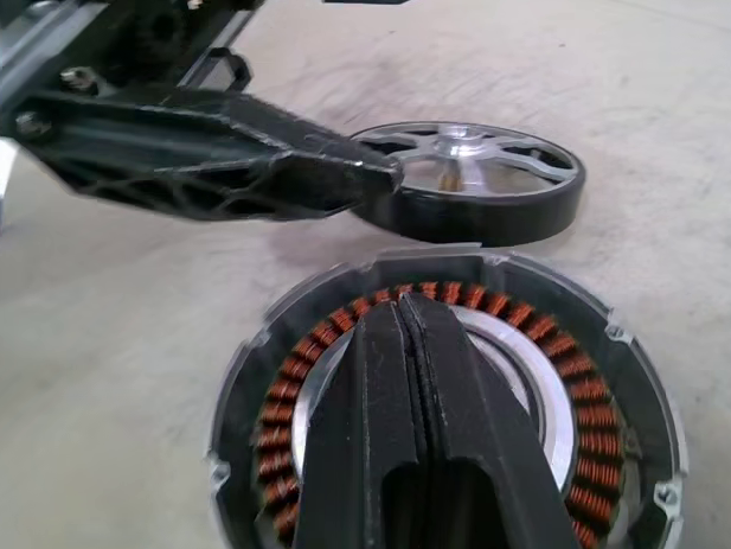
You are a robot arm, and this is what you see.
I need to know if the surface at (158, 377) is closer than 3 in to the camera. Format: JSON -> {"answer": false}
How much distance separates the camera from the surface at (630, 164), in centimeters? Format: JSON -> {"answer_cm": 17.9}
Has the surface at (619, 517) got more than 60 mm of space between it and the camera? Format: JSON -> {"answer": true}
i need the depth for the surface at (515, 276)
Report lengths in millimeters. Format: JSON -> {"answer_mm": 123}
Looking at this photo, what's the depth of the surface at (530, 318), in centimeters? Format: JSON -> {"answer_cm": 11.4}
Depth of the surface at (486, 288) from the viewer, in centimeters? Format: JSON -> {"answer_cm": 12.1}
